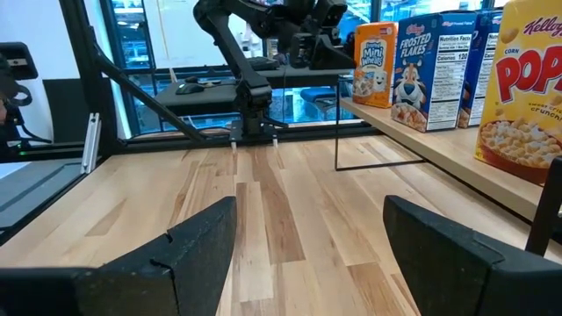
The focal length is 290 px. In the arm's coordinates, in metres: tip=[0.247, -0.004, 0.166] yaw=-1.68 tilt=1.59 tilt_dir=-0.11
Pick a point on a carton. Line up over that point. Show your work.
Carton: at (488, 18)
Spot straight below the gripper: below the image
Gap right in the image: about 0.197 m
Gap up in the image: about 0.220 m
Image right, in the arm's axes = (cos(yaw), sin(yaw)) = (cos(-1.68), sin(-1.68)) = (-0.109, -0.994)
Image up, in the arm's axes = (-sin(yaw), cos(yaw)) = (0.994, -0.109)
Move = gap right * image right + gap up * image up = 0.197 * (-0.109, -0.994) + 0.220 * (0.994, -0.109) = (0.197, -0.220) m
Goal = tip + move = (0.247, -0.004) + (0.197, -0.220) = (0.444, -0.224) m
Length of the move = sqrt(0.197^2 + (-0.220)^2) = 0.295 m
Lined up before moving (within 0.02 m)? 0.295 >= 0.02, so no
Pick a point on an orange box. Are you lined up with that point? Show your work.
Orange box: at (375, 34)
Spot straight below the gripper: below the image
Gap right in the image: about 0.126 m
Gap up in the image: about 0.367 m
Image right, in the arm's axes = (cos(yaw), sin(yaw)) = (cos(-1.68), sin(-1.68)) = (-0.109, -0.994)
Image up, in the arm's axes = (-sin(yaw), cos(yaw)) = (0.994, -0.109)
Move = gap right * image right + gap up * image up = 0.126 * (-0.109, -0.994) + 0.367 * (0.994, -0.109) = (0.351, -0.165) m
Goal = tip + move = (0.247, -0.004) + (0.351, -0.165) = (0.598, -0.169) m
Length of the move = sqrt(0.351^2 + (-0.165)^2) = 0.388 m
Lined up (within 0.02 m)? 0.388 >= 0.02, so no
